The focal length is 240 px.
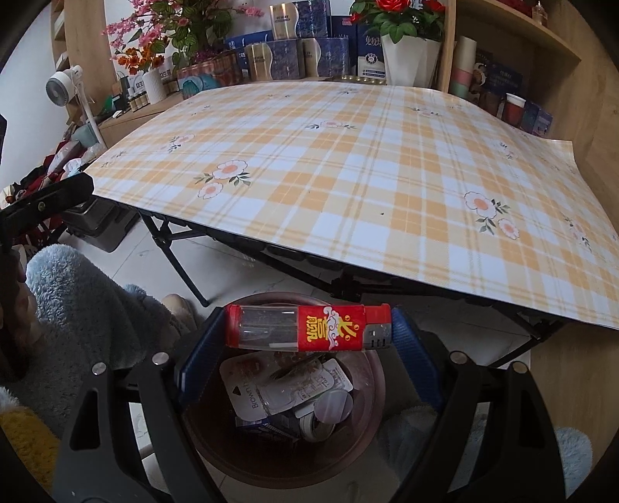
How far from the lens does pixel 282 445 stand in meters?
0.302

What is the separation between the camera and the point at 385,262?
0.513 feet

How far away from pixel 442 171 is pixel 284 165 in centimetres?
17.6

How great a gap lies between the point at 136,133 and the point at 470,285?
27.46 inches

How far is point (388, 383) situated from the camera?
0.515 m

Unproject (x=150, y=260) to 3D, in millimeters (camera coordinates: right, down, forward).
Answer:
(-644, 52, 808)

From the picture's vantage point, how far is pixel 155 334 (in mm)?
360

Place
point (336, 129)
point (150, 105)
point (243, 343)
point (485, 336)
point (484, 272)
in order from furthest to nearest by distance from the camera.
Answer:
point (150, 105)
point (485, 336)
point (336, 129)
point (484, 272)
point (243, 343)

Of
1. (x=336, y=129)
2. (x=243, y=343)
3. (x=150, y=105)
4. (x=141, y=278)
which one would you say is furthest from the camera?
(x=150, y=105)

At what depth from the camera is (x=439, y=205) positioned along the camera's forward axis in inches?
7.57

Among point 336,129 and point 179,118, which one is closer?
point 336,129

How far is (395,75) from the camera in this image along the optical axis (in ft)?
1.632

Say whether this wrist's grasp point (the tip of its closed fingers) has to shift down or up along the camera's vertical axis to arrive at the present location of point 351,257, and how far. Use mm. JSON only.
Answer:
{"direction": "up", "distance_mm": 30}

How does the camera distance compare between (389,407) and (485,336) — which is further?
(485,336)

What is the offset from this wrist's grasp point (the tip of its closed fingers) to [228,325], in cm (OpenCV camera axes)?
(-4.1, 0.2, -2.2)

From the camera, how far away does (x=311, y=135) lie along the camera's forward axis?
11.35 inches

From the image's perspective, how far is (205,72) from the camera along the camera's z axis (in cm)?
62.1

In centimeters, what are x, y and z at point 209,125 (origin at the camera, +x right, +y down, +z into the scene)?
(-17.8, -21.8, 35.7)

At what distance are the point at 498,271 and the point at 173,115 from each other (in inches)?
27.19

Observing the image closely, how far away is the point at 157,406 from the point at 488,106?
0.841 m

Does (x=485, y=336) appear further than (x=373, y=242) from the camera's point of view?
Yes

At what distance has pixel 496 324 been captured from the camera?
1.849 feet

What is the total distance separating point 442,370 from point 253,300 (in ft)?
0.920

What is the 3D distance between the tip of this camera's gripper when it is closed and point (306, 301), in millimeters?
189

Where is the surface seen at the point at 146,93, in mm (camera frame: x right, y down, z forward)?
(-920, -874, 888)

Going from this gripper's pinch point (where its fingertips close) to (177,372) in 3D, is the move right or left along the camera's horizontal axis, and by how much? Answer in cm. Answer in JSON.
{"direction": "left", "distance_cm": 4.6}

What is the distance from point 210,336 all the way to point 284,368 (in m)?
0.304
